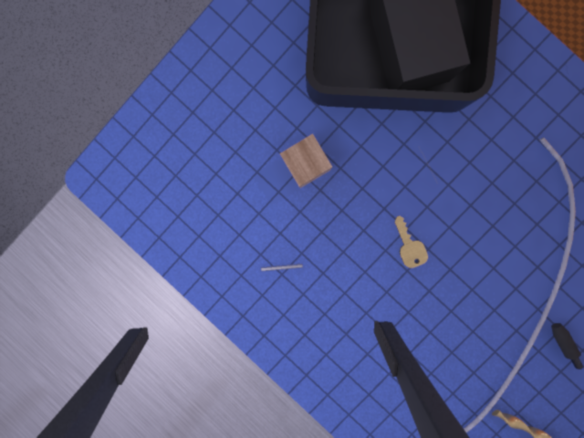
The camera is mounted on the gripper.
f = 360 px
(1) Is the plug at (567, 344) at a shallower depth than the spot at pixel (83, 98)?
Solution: yes
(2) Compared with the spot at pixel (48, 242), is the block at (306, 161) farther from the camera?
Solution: no
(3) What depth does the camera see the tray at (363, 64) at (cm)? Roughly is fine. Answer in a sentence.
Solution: The camera is separated from the tray at (363, 64) by 27 cm.
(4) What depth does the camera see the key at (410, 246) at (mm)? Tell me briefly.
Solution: The key at (410, 246) sits 270 mm from the camera.
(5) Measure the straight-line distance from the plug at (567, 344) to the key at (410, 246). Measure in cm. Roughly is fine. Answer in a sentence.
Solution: In the real scene, the plug at (567, 344) and the key at (410, 246) are separated by 13 cm, point to point.
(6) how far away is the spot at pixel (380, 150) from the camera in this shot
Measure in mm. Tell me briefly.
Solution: The spot at pixel (380, 150) sits 271 mm from the camera.
